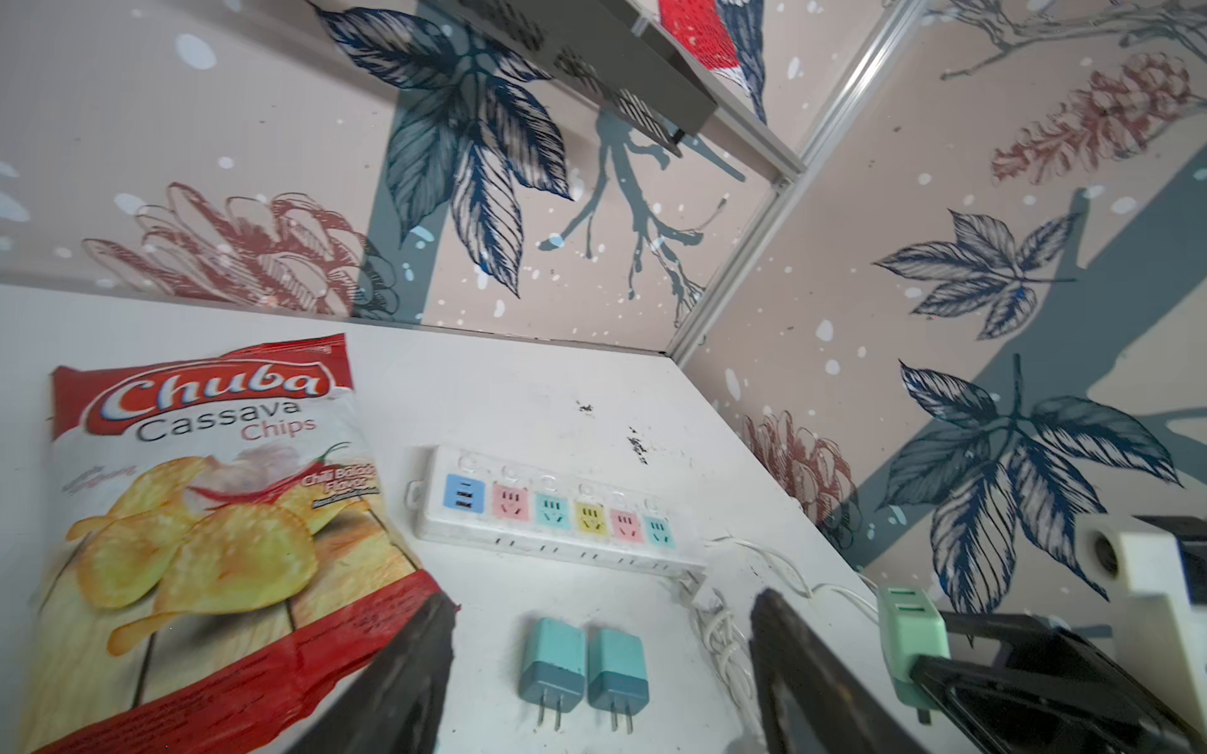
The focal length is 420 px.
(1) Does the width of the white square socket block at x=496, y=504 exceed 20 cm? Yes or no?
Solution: no
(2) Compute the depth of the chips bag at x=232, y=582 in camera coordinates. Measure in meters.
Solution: About 0.236 m from the camera.
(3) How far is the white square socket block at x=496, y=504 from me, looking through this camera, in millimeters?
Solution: 378 mm.
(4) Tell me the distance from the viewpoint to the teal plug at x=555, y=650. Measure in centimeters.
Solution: Around 31.1 cm.
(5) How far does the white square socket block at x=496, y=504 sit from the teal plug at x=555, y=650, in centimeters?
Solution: Around 12.0 cm.
